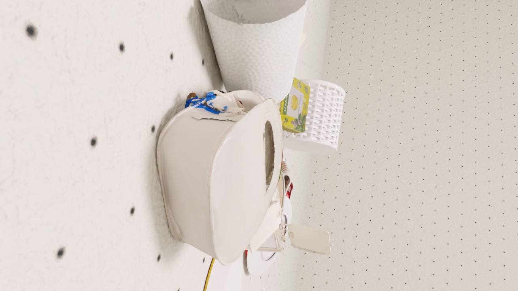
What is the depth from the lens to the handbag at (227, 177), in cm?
46.9
